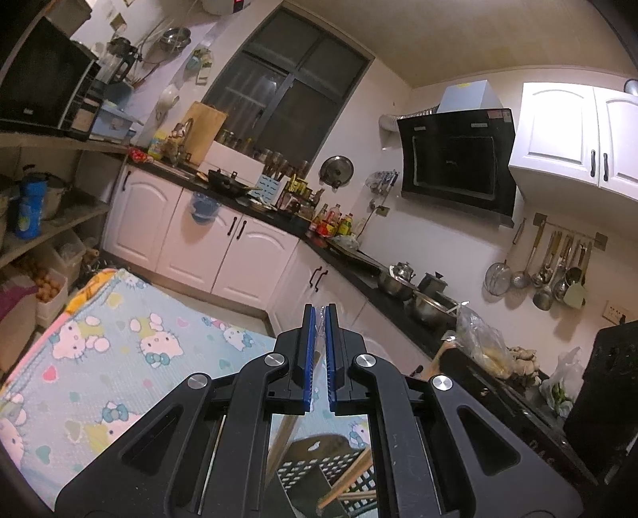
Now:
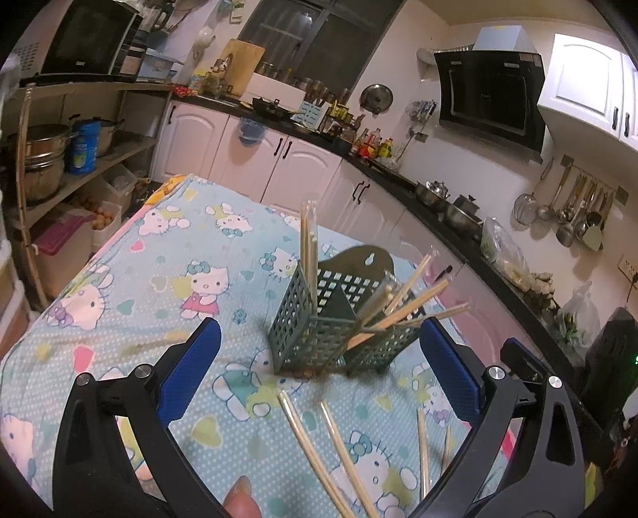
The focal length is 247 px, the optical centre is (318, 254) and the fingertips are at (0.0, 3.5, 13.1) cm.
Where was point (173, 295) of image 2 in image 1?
[88, 448]
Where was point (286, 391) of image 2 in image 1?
out of view
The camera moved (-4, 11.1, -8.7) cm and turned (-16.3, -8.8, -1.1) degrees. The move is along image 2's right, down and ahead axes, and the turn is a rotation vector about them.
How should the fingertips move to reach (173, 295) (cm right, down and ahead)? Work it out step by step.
Same point in image 1: (88, 448)
Lens distortion: too large to triangulate
Depth by eye ≈ 28.3 cm
Right of the camera ≈ -19.3 cm
Down from the camera ≈ 5.4 cm
Offset = (right, down, depth) - fingertips = (-19.3, 5.4, 28.3) - (0.0, 3.5, 13.1) = (-19.3, 1.9, 15.2) cm
Between the fingers? no
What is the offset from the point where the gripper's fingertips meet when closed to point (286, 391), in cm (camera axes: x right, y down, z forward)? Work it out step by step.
Same point in image 1: out of view, so can't triangulate
Depth by eye ≈ 25.1 cm
Right of the camera ≈ -3.7 cm
Down from the camera ≈ 15.8 cm
Offset = (right, down, depth) - fingertips = (-3.7, 15.8, 25.1) - (0.0, 3.5, 13.1) = (-3.7, 12.3, 12.0) cm
Between the fingers? no
